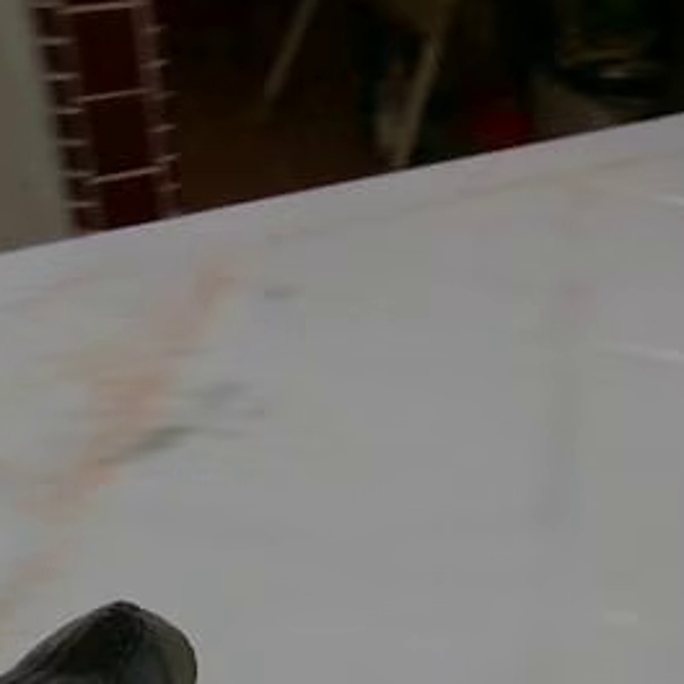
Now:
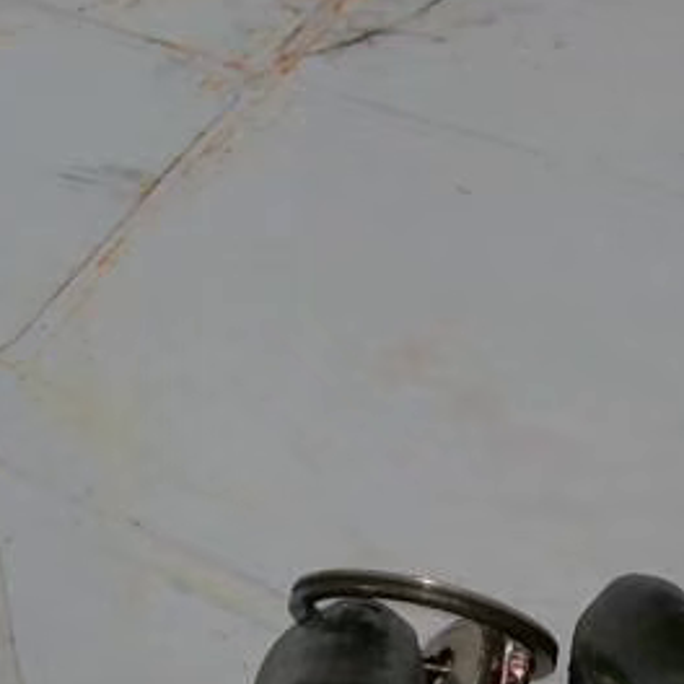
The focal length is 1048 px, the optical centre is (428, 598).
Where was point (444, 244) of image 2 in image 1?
[254, 653]
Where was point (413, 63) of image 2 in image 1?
[205, 462]
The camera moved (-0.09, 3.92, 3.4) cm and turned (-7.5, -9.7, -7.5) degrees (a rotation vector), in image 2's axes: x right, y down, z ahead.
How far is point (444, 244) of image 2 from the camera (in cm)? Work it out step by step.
In image 1: (254, 653)
Lens distortion: small
Corrected for the turn = (254, 653) rotated by (7.5, 9.7, 7.5) degrees = (436, 504)
Shift in y = 504 − 244 = 260 px
Pixels from centre = 504 − 598 = -94 px
Depth = (focal length × move down − pixels from centre × move ahead) ÷ shift = (1048 × 3.92 − (-94) × 3.4) ÷ 260 = (4108.16 − (-319.6)) ÷ 260 = 4427.76 ÷ 260 = 17.0 cm
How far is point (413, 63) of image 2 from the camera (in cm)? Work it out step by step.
In image 1: (205, 462)
Lens distortion: small
Corrected for the turn = (205, 462) rotated by (7.5, 9.7, 7.5) degrees = (411, 307)
Shift in y = 307 − 63 = 244 px
Pixels from centre = 307 − 598 = -291 px
Depth = (focal length × move down − pixels from centre × move ahead) ÷ shift = (1048 × 3.92 − (-291) × 3.4) ÷ 244 = (4108.16 − (-989.4)) ÷ 244 = 5097.56 ÷ 244 = 20.9 cm
